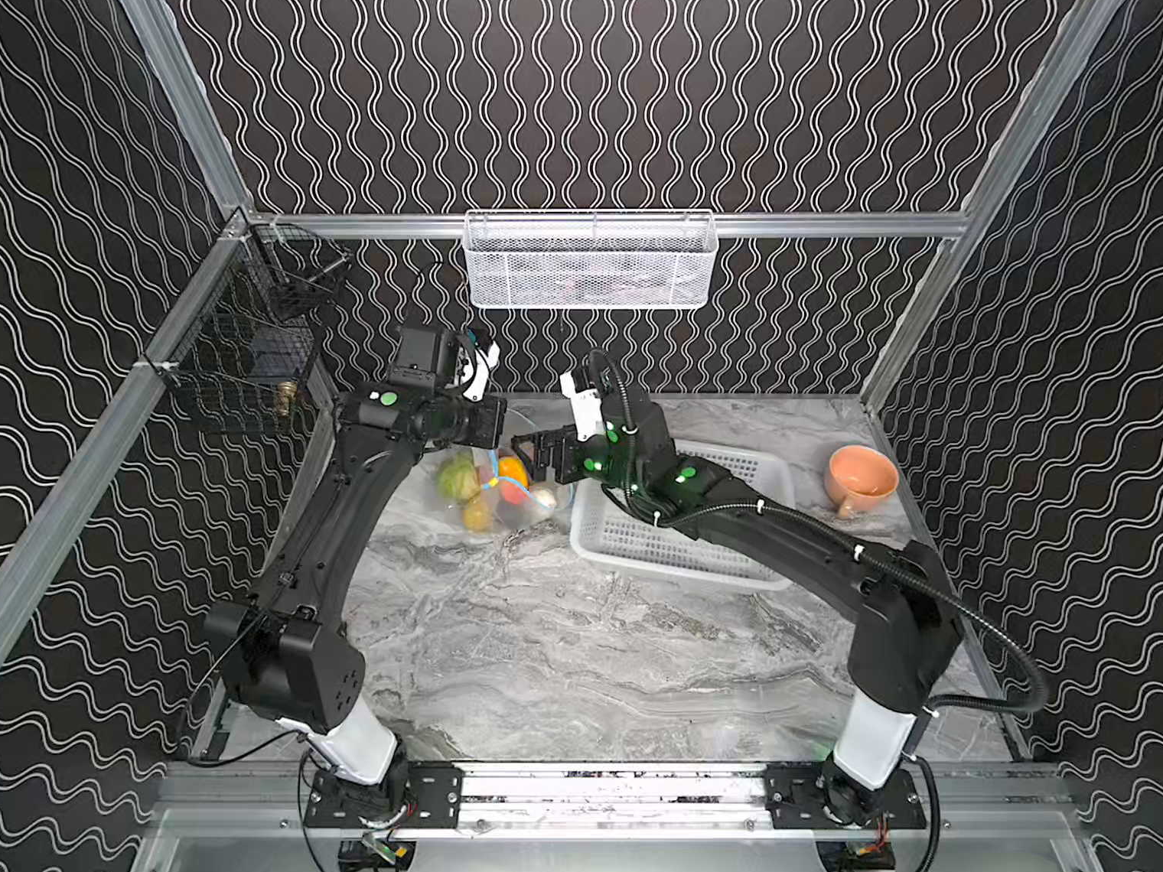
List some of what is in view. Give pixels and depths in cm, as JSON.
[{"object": "green cabbage", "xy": [459, 476], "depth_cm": 100.2}, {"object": "yellow potato", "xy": [479, 514], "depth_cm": 96.4}, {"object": "brass fitting in basket", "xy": [285, 389], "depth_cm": 82.9}, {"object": "orange ceramic cup", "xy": [856, 477], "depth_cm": 106.5}]
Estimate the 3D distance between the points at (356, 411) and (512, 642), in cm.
50.2
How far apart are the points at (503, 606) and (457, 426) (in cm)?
38.9
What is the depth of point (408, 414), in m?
0.535
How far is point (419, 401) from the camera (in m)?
0.553
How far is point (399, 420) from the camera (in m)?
0.533
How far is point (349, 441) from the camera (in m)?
0.523
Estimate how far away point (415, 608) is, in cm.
93.3
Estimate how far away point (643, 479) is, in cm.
62.7
